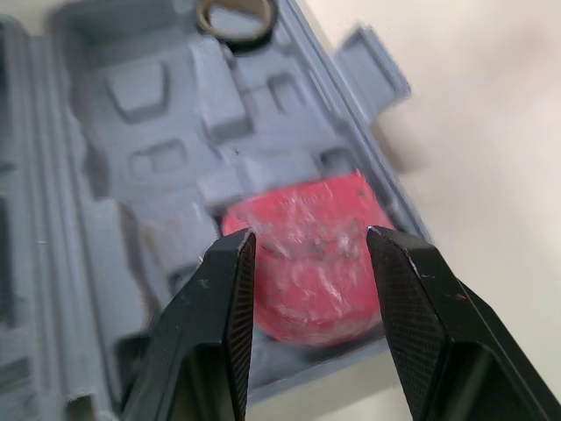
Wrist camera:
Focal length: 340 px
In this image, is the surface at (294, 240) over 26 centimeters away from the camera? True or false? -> False
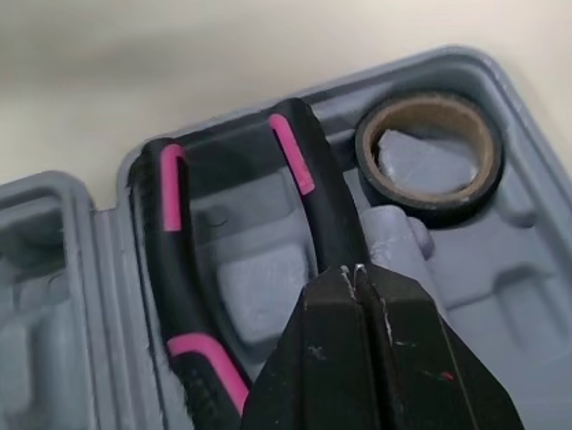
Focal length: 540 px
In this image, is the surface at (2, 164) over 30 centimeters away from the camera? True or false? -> False
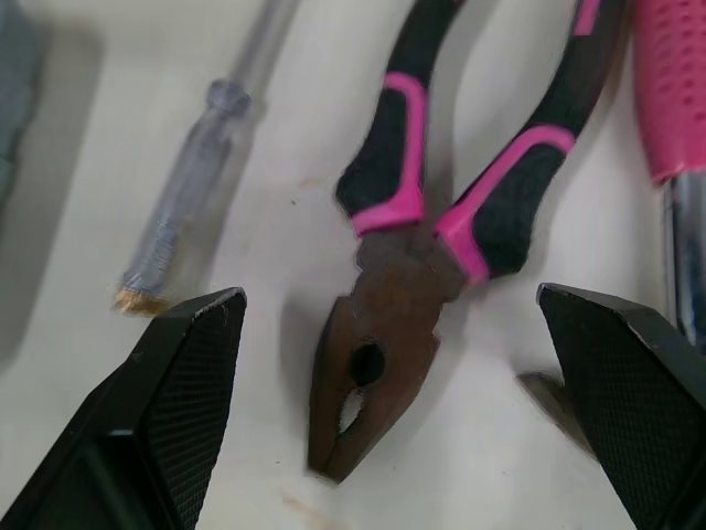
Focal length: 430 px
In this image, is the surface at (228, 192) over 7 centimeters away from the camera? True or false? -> True
